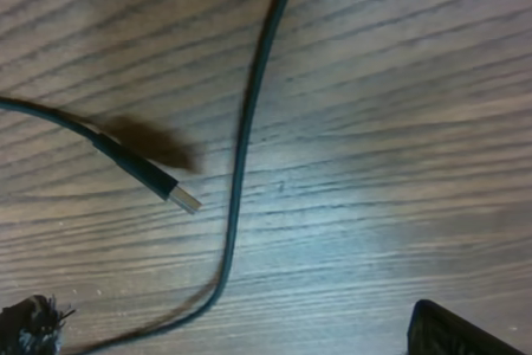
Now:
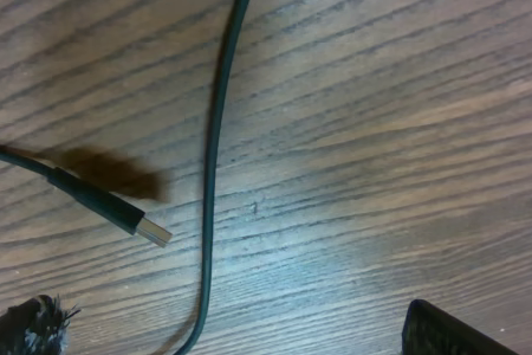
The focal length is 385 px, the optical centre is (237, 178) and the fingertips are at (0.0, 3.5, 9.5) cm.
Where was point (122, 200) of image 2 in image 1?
[158, 168]
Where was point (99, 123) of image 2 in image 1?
[142, 95]
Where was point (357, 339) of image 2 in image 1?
[368, 318]
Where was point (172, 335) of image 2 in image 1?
[193, 295]
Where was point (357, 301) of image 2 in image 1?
[371, 283]
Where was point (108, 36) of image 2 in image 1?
[156, 13]
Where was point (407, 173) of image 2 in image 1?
[435, 166]
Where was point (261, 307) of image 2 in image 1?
[279, 279]
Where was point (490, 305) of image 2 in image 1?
[504, 303]
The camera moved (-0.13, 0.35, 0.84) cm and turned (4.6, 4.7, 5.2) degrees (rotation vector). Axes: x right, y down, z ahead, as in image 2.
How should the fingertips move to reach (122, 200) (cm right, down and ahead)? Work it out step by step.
Match in image 1: (158, 168)
Lens distortion: small
Without the rotation = (158, 168) rotated by (-4.6, -4.7, -5.2) degrees = (125, 208)
Shift in y = 208 - 200 = 8 px, too small to triangulate
Depth ~ 14.2 cm
Right of the camera = (x - centre x) * depth / focal length = (122 - 237) * 14.2 / 385 = -4.2 cm
Down from the camera = (y - centre y) * depth / focal length = (200 - 178) * 14.2 / 385 = 0.8 cm
Offset = (right, down, depth) - fingertips = (-4.2, 0.8, 14.2) - (0.0, 3.5, 9.5) = (-4.2, -2.7, 4.7) cm
Would closing now pinch that exact spot? no
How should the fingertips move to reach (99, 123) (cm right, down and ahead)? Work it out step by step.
Match in image 1: (142, 95)
Lens distortion: small
Without the rotation = (142, 95) rotated by (-4.6, -4.7, -5.2) degrees = (103, 136)
Shift in y = 136 - 123 = 13 px
Pixels from centre = 136 - 178 = -42 px
Depth = (focal length * move down - pixels from centre * move ahead) / shift = (385 * 0.35 - (-42) * 0.84) / 13 = (134.75 - (-35.28)) / 13 = 170.03 / 13 = 13.1 cm
Right of the camera = (x - centre x) * depth / focal length = (99 - 237) * 13.1 / 385 = -4.7 cm
Down from the camera = (y - centre y) * depth / focal length = (123 - 178) * 13.1 / 385 = -1.9 cm
Offset = (right, down, depth) - fingertips = (-4.7, -1.9, 13.1) - (0.0, 3.5, 9.5) = (-4.7, -5.4, 3.6) cm
Would closing now pinch that exact spot? no
